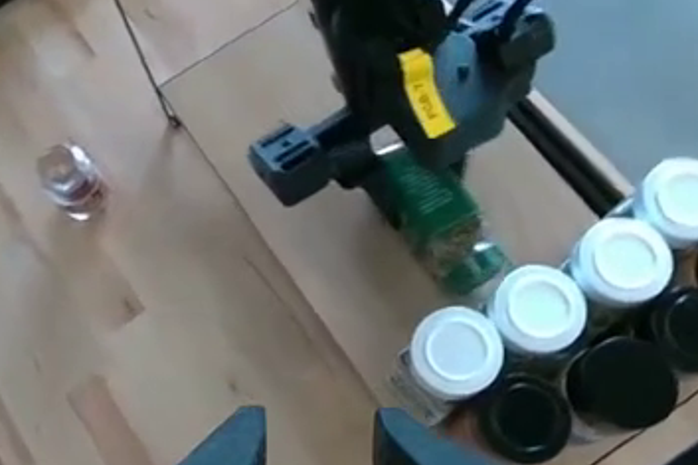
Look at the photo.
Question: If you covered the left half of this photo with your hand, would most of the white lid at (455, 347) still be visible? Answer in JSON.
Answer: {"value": "yes"}

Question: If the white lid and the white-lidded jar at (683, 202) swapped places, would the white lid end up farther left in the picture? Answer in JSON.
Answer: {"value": "no"}

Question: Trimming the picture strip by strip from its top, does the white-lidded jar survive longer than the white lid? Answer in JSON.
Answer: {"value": "no"}

